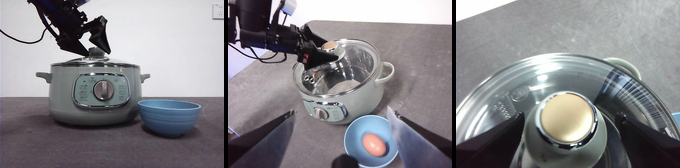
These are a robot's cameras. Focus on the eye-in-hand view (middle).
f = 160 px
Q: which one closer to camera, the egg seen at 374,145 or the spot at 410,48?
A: the egg seen at 374,145
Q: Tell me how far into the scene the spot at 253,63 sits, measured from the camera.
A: around 82.7 cm
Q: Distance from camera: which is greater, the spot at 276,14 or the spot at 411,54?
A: the spot at 411,54
